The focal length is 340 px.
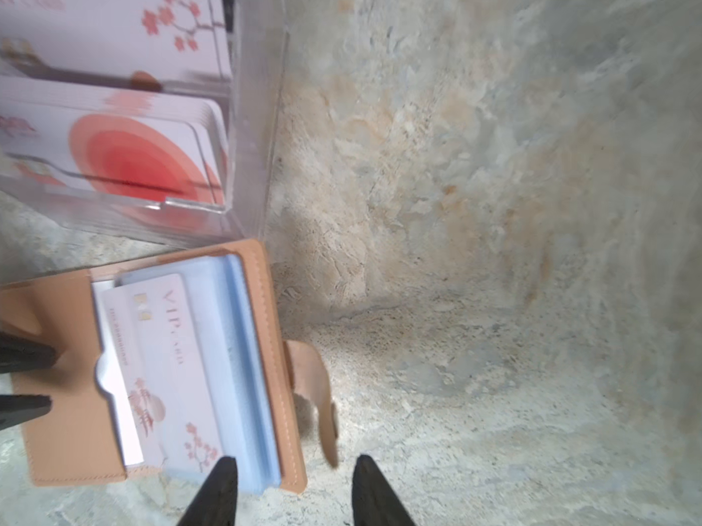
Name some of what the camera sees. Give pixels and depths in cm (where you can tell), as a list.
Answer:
- table [501, 221]: 16.0 cm
- strap [314, 392]

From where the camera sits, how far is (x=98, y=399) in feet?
0.494

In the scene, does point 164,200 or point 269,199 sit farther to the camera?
point 269,199

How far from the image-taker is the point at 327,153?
0.503 ft

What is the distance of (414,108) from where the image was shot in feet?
0.505

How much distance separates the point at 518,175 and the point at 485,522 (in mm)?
151

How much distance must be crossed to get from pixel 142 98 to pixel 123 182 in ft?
0.121

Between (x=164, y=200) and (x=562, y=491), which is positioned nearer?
(x=164, y=200)

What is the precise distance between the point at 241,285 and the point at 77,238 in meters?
0.099

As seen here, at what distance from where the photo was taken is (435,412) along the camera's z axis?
16.5 cm

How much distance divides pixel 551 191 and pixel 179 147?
0.492 ft

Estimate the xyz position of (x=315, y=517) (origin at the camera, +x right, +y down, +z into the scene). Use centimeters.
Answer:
(-1.9, 12.3, 16.7)

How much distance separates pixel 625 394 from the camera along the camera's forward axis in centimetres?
16.8

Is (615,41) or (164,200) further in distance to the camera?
(615,41)

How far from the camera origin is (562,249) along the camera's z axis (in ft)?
0.530

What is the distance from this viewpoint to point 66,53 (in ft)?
0.348

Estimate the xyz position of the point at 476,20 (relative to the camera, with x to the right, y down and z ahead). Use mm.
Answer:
(48, -91, 152)

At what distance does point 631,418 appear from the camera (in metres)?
0.169
